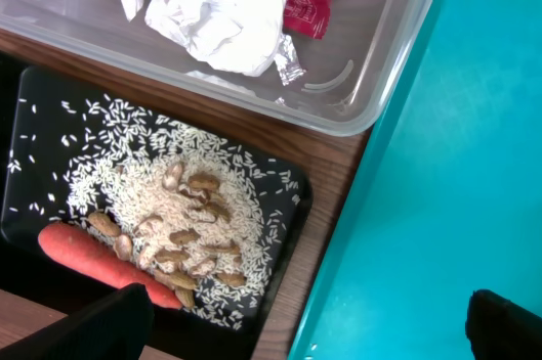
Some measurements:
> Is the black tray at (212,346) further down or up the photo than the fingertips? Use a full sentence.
The black tray at (212,346) is further down in the photo.
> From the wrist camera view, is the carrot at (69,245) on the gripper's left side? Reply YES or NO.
YES.
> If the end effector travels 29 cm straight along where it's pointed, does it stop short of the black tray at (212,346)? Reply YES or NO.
NO.
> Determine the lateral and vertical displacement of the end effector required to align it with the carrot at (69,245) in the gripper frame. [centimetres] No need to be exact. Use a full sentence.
In gripper coordinates, pointing the fingers straight at the carrot at (69,245) calls for a shift of 20 cm left and 10 cm down.
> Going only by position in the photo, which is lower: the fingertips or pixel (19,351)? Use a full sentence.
Pixel (19,351) is lower in the photo.
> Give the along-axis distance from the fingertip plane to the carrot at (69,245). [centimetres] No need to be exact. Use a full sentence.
Along where the gripper points, the separation between its tips and the carrot at (69,245) is 16 cm.
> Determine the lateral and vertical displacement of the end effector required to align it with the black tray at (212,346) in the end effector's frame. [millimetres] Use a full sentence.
To center the black tray at (212,346) on the tool axis, the gripper moves 87 mm left and 186 mm down.
